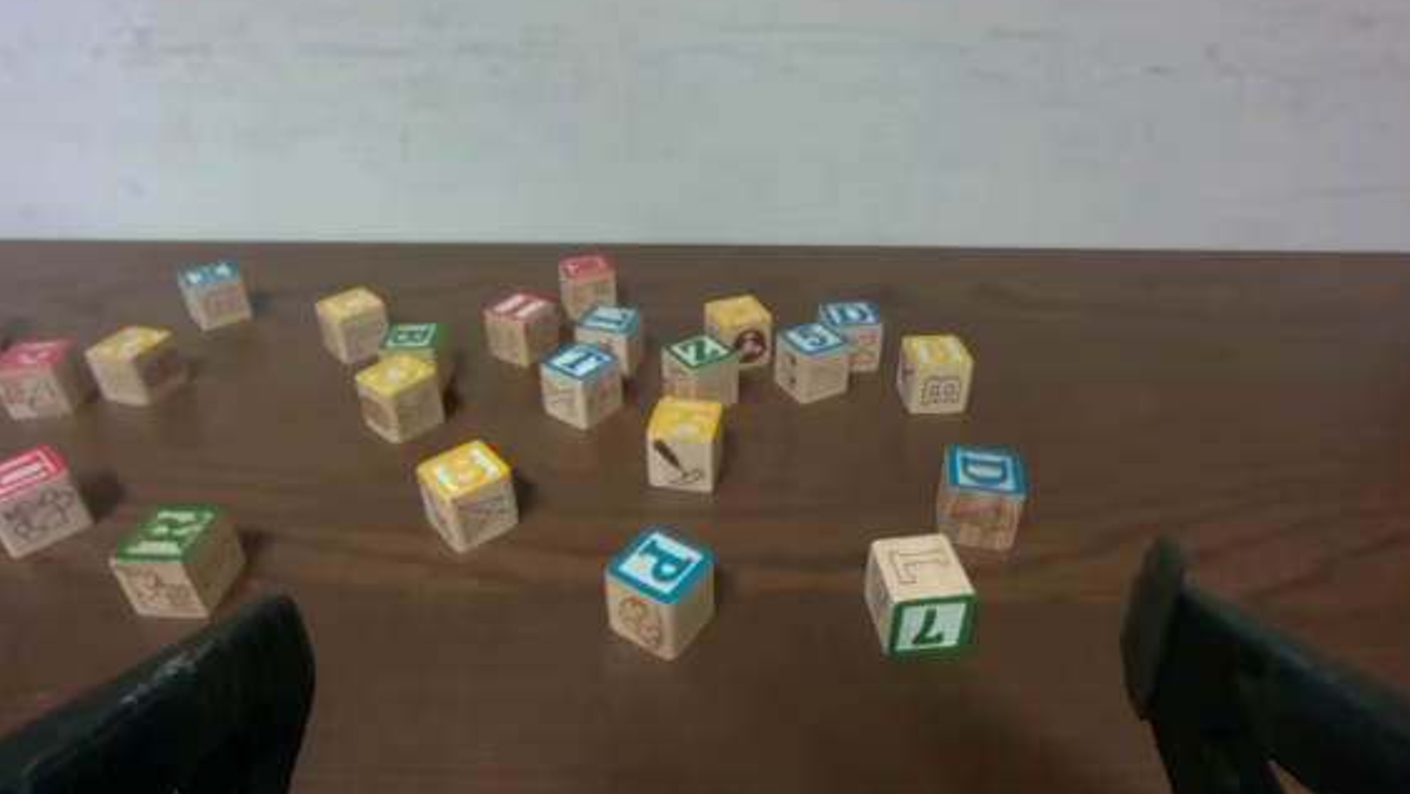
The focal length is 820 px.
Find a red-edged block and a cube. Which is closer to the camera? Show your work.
Red-edged block: at (43, 374), depth ≈ 41.4 cm
Cube: at (26, 494), depth ≈ 33.2 cm
Comparison: 33.2 < 41.4
Closer to the camera: cube
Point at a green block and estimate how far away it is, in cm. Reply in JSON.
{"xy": [171, 534], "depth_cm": 30.8}
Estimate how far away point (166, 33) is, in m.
0.554
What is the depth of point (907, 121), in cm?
57.2
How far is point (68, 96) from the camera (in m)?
0.578
